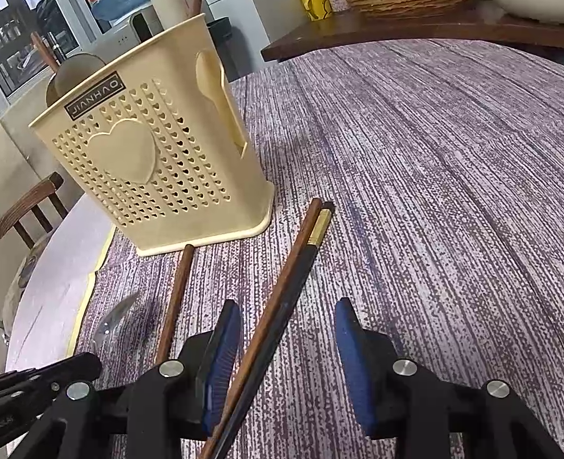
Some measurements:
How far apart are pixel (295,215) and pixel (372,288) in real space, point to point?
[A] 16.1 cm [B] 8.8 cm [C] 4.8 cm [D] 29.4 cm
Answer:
B
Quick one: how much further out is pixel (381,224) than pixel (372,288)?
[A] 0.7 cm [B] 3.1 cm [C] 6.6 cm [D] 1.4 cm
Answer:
B
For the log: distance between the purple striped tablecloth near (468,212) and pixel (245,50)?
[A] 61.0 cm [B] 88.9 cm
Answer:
B
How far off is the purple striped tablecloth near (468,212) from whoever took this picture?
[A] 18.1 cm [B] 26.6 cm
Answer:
A
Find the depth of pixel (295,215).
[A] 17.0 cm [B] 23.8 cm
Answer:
B
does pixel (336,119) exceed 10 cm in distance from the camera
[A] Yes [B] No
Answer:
A
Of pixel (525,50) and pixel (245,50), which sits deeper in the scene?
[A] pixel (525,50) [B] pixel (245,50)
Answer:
B
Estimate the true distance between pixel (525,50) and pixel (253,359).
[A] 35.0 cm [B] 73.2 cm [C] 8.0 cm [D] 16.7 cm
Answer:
B
